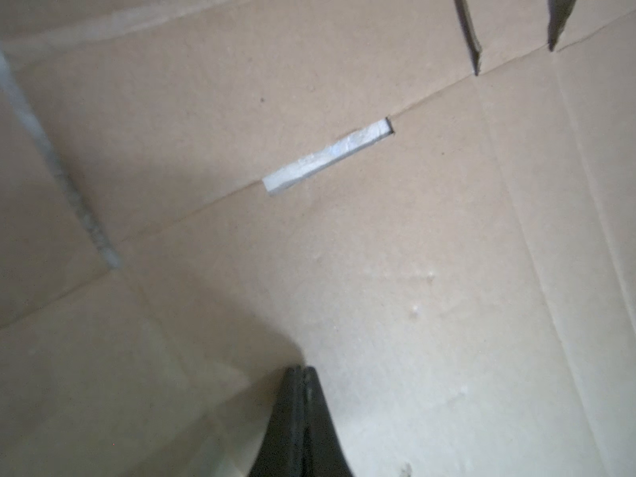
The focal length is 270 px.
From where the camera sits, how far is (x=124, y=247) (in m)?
0.076

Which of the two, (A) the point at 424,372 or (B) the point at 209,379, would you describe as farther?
(A) the point at 424,372

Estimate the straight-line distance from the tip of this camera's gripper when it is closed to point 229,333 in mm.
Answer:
30

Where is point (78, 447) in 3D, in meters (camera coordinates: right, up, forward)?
(-0.070, -0.057, 0.074)

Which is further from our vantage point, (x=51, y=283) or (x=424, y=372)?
(x=424, y=372)

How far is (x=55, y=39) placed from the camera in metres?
0.068

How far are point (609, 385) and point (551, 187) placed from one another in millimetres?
108

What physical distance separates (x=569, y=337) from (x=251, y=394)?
16.0 cm

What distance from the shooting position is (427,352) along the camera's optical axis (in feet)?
0.381

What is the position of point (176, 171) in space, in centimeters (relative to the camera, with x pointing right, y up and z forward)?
(-4.5, 2.0, 8.0)

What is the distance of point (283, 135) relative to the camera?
92 mm

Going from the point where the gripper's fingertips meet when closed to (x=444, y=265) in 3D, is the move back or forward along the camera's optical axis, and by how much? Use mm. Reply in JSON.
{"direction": "forward", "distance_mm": 22}

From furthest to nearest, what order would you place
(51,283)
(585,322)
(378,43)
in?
(585,322)
(378,43)
(51,283)

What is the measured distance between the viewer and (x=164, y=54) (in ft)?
0.256

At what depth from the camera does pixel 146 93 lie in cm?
7.7

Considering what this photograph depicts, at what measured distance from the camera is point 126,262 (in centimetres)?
7.7

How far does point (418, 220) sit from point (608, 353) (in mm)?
139

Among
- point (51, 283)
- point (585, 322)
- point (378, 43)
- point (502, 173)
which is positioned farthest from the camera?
point (585, 322)

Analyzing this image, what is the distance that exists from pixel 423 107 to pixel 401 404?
0.373ft

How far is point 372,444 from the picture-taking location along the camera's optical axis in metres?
0.108

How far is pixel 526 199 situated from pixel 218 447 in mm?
161

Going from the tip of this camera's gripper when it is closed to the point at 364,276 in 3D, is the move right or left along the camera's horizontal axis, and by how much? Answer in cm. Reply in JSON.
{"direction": "right", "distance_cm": 2.5}

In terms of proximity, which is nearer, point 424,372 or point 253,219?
point 253,219

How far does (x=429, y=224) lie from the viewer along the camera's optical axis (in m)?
0.114

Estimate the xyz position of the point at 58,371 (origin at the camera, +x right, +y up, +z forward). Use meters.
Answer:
(-0.074, -0.035, 0.072)

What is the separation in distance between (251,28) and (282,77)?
1.8 cm

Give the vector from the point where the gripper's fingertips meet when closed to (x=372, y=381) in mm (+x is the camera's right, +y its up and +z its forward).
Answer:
(29, -4, 12)
